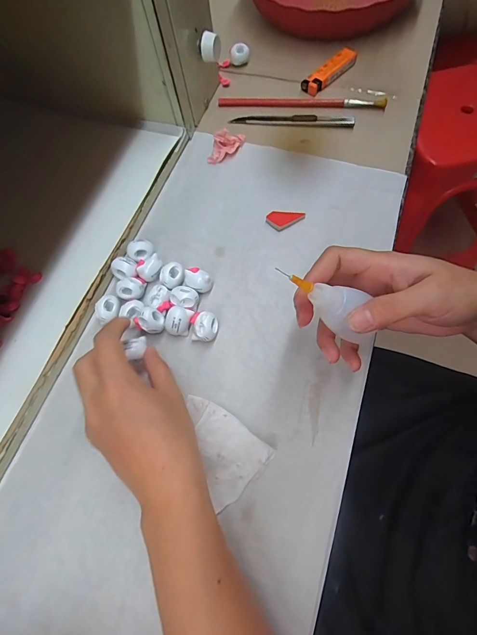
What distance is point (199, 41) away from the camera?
1.175 feet

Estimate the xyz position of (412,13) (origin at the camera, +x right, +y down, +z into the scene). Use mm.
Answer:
(225, -395, 442)

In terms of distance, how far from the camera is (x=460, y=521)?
255 millimetres

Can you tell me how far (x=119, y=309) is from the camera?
31.0 centimetres

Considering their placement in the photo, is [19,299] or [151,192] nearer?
[19,299]

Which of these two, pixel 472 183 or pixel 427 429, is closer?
pixel 427 429

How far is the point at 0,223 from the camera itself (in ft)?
1.382

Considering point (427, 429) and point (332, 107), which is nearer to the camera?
point (427, 429)

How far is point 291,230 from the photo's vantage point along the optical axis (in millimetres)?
338

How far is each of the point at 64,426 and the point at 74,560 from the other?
9.7 centimetres

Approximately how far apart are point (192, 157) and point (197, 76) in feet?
0.275

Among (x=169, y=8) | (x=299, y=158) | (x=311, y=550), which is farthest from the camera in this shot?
(x=299, y=158)

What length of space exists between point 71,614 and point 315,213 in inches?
14.92

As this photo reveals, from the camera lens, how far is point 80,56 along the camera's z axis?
33.4cm

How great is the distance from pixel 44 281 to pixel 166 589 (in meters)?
0.266

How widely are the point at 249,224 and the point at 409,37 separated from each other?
1.300 feet

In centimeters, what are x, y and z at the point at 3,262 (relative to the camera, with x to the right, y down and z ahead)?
(-22.4, -5.2, 32.5)

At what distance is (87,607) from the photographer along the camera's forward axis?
0.769 ft

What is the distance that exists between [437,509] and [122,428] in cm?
25.5

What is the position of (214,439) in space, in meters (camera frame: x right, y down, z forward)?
(-0.019, 0.093, 0.261)

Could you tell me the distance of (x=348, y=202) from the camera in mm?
344

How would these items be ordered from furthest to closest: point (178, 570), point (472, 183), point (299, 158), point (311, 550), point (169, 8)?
point (472, 183) > point (299, 158) > point (169, 8) > point (311, 550) > point (178, 570)

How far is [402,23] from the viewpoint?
1.467 ft
